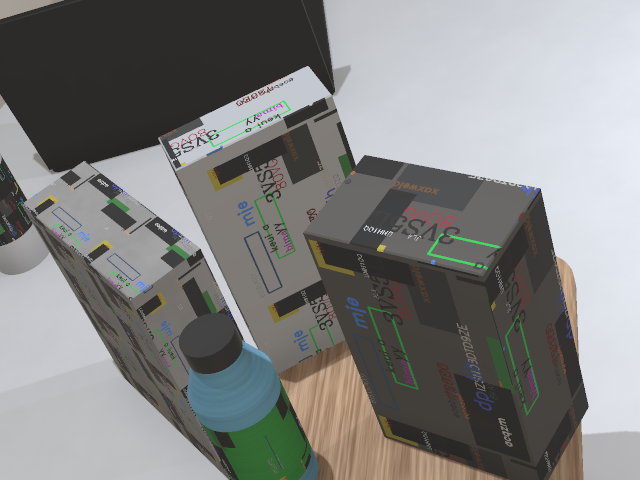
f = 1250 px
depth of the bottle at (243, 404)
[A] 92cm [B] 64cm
[B] 64cm
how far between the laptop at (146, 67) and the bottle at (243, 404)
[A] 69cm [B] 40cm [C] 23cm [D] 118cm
[A] 69cm
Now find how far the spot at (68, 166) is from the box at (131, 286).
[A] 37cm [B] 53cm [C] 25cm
[B] 53cm
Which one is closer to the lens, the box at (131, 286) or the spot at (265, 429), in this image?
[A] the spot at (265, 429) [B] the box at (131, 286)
[A] the spot at (265, 429)
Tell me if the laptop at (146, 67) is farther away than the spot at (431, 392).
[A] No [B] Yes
[B] Yes
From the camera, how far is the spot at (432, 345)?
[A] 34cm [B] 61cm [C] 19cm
[B] 61cm
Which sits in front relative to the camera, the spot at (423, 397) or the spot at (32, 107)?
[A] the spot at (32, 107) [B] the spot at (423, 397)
[B] the spot at (423, 397)
